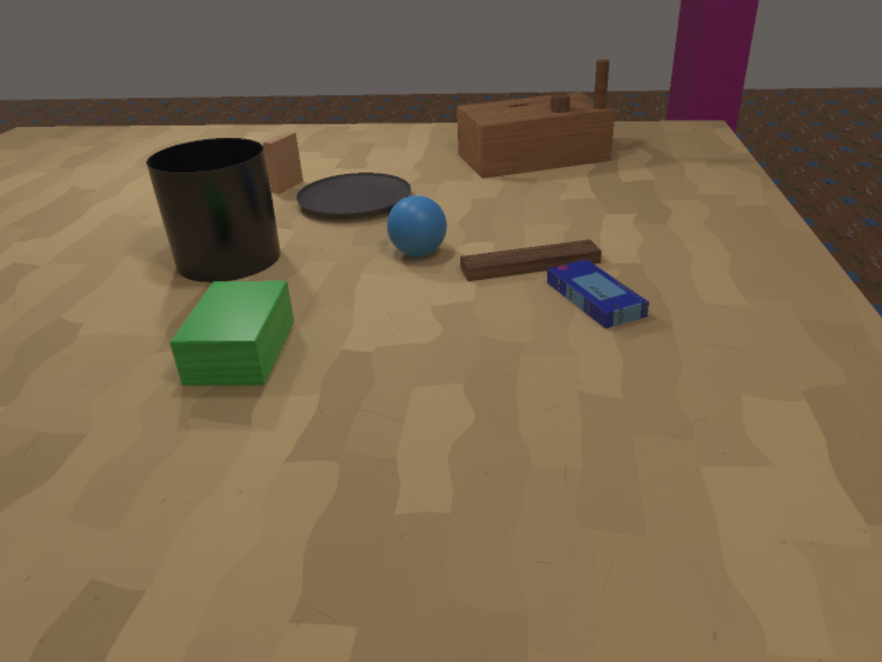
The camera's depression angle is 32 degrees.
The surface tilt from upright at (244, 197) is 1 degree.
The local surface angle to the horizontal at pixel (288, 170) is 90 degrees.
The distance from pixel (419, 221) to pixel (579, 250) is 15 cm.
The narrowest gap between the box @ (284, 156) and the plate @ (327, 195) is 3 cm.
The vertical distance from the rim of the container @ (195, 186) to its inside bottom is 10 cm.
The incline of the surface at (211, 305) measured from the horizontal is 0 degrees.
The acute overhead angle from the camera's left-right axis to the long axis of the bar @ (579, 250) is 12 degrees.
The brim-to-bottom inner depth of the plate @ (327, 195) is 1 cm.
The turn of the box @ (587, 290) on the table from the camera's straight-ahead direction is 22 degrees.
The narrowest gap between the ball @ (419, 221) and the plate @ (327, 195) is 7 cm.
